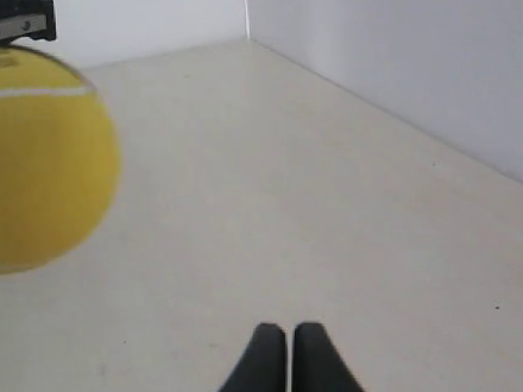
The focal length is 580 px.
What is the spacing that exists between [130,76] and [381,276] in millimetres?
549

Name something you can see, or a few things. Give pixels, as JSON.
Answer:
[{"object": "ball", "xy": [6, 159]}]

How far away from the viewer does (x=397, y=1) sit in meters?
0.59

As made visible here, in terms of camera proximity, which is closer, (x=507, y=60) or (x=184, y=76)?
(x=507, y=60)

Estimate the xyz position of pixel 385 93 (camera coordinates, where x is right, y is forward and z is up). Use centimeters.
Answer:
(14.1, 65.8, 11.6)

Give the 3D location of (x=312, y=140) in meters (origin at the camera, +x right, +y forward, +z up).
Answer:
(0.054, 0.619, 0.059)

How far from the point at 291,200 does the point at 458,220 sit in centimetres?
14.2

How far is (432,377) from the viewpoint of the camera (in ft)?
1.08

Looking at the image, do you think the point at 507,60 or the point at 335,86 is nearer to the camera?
the point at 507,60

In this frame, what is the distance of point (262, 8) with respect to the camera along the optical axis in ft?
2.85

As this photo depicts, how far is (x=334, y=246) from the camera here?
1.466 ft

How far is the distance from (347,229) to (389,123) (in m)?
0.23

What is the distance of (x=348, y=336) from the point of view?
36.1cm

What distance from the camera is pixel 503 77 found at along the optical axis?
49.8cm

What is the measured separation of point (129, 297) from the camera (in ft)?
1.34

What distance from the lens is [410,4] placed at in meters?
0.58

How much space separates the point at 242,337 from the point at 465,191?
256 mm

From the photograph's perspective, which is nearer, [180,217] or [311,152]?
[180,217]
